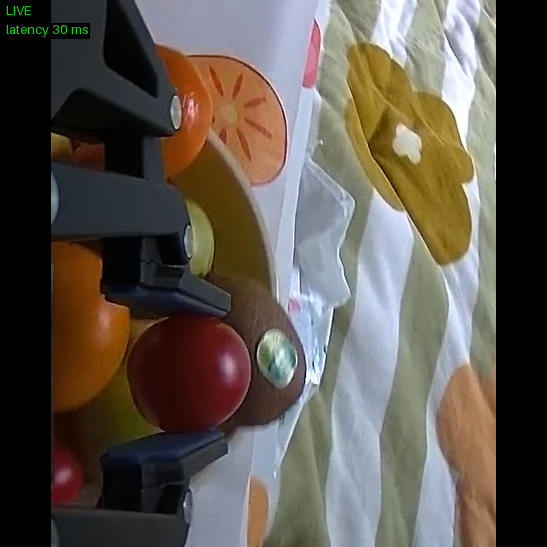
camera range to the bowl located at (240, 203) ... 284 millimetres.
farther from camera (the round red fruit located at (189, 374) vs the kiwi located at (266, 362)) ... The kiwi.
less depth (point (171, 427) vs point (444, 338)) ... Point (171, 427).
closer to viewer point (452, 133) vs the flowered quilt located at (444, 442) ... The flowered quilt located at (444, 442).
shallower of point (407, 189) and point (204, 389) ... Point (204, 389).
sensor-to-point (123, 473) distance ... 98 millimetres.
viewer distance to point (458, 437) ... 659 millimetres.
